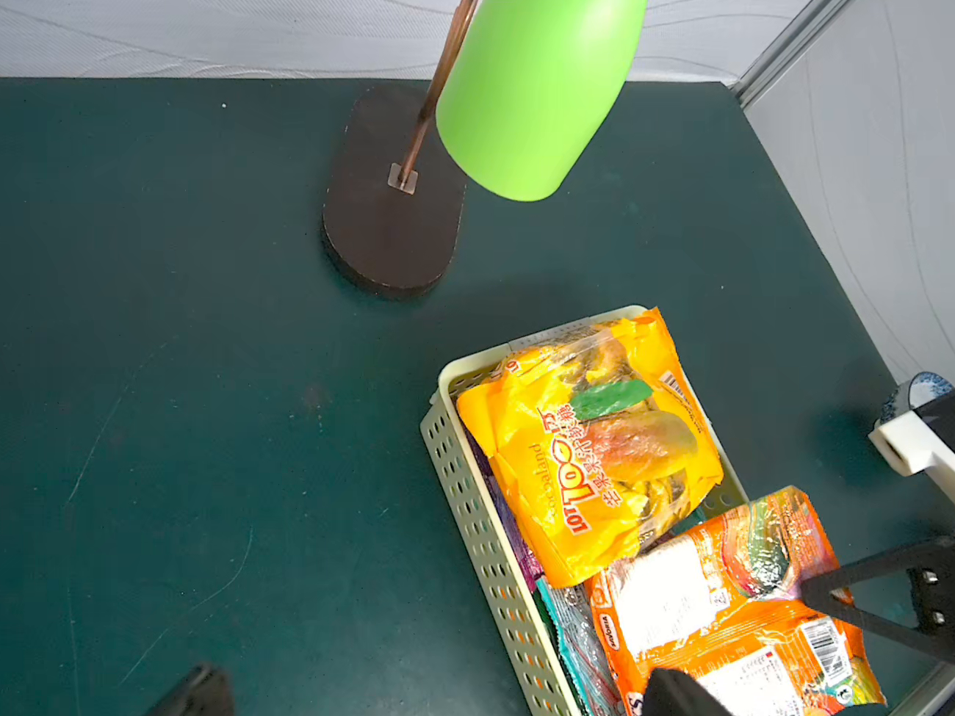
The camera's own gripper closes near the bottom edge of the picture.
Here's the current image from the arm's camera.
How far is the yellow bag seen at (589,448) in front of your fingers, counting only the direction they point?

Approximately 21.0 centimeters.

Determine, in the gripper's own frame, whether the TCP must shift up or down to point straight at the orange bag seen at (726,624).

Down.

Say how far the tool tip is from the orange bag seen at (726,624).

Approximately 29.0 centimeters.

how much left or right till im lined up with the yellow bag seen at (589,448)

9.6 centimeters right.

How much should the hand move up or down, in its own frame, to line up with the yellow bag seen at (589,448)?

7.0 centimeters down.

